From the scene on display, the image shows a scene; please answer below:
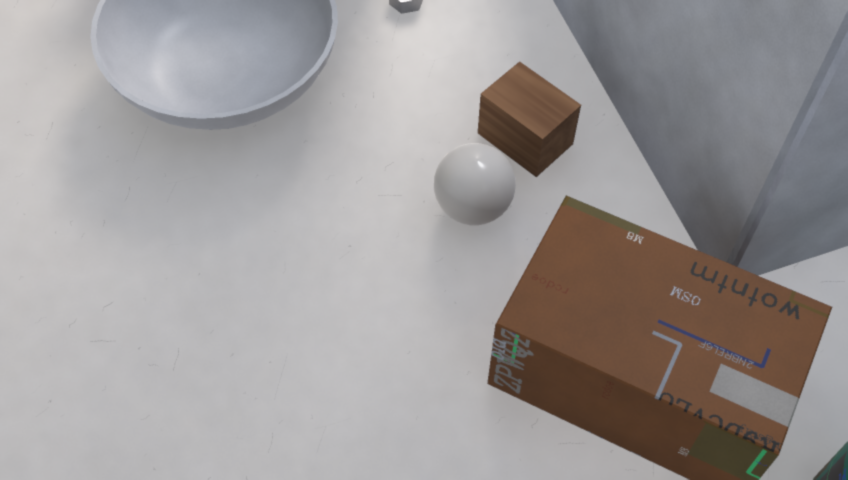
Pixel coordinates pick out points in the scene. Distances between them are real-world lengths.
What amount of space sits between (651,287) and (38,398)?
295mm

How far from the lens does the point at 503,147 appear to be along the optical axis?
1.941 ft

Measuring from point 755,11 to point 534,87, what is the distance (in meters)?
0.15

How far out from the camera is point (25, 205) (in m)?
0.57

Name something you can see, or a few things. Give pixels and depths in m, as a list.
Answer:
- bowl (212, 56): 0.626 m
- block (528, 118): 0.564 m

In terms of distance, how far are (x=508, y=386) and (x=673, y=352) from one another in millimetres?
87

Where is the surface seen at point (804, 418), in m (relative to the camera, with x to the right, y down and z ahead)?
(0.182, 0.086, 0.513)

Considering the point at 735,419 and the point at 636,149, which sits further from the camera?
the point at 636,149

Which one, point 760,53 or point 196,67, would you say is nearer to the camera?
point 760,53

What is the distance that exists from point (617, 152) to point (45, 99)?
12.86 inches

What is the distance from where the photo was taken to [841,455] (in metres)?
0.45

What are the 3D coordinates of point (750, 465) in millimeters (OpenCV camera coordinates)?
(139, 96, 456)

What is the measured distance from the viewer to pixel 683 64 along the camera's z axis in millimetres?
517

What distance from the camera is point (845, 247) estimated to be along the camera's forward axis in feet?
1.85

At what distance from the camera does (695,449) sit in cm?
46.9

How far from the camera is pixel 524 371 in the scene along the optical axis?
1.608 feet

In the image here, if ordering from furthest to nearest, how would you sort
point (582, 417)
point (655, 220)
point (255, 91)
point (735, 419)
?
point (255, 91) → point (655, 220) → point (582, 417) → point (735, 419)

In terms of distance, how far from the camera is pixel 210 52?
628 millimetres
